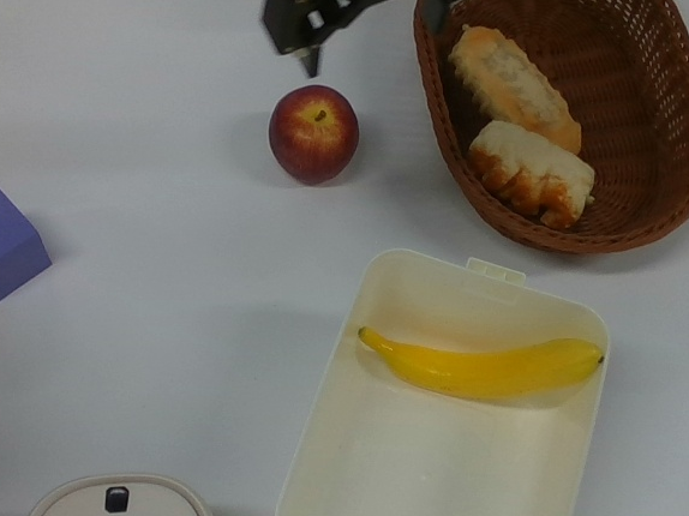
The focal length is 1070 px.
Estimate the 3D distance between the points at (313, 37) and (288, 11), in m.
0.04
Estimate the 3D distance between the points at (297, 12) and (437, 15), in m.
0.12
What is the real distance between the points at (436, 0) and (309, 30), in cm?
9.8
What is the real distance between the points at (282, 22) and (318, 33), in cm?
3.1
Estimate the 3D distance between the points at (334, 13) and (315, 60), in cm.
4.8
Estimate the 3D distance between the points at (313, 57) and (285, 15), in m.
0.06
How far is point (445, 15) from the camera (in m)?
0.71
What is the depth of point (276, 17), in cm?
66.1
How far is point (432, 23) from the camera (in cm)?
72.2
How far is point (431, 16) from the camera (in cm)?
72.1
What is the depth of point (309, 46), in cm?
67.1
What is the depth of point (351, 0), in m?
0.64
